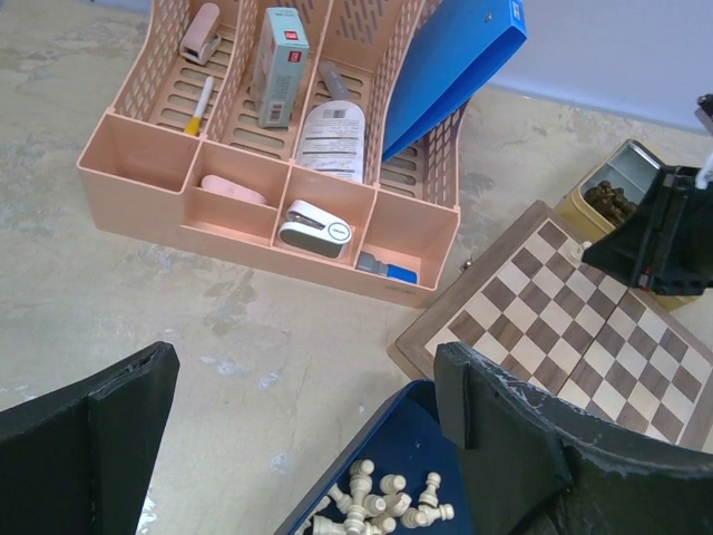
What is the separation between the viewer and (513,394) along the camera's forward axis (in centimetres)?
10.0

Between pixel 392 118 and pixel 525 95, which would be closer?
pixel 392 118

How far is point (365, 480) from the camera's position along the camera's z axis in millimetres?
377

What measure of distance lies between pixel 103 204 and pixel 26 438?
1.234ft

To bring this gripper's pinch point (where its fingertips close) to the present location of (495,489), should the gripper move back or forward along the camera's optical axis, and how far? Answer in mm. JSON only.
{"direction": "back", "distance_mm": 45}

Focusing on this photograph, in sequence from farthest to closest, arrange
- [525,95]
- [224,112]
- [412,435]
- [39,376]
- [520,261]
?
[525,95]
[520,261]
[224,112]
[412,435]
[39,376]

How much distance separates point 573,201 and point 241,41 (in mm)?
413

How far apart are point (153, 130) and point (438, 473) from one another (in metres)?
0.38

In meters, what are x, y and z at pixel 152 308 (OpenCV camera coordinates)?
(-0.180, 0.036, 0.414)

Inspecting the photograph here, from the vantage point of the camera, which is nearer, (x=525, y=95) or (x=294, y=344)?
(x=294, y=344)

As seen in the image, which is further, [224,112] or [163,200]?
[224,112]

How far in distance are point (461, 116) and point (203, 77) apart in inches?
11.94

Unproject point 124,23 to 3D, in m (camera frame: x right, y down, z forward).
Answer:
(-0.281, -0.294, 0.565)

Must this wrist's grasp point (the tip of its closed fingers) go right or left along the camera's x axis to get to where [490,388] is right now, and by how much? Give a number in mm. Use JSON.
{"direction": "right", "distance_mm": 43}

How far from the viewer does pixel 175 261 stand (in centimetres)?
44.1

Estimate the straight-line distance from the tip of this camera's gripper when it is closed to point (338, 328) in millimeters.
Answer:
312

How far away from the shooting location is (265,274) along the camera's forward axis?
46.1cm

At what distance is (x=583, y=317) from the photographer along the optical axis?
51.9 centimetres

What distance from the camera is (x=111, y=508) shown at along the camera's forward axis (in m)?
0.10

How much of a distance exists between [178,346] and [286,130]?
28.1 cm

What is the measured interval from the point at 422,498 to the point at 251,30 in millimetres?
487

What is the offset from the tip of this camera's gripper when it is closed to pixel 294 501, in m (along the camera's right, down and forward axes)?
(-0.035, 0.159, 0.228)

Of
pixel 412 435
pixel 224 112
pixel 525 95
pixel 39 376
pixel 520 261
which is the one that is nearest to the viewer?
pixel 39 376

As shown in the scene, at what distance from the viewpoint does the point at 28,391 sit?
1.165 feet

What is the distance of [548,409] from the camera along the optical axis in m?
0.09

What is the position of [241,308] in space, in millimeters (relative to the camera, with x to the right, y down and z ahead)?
(-107, 38, 438)

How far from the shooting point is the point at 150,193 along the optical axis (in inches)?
15.09
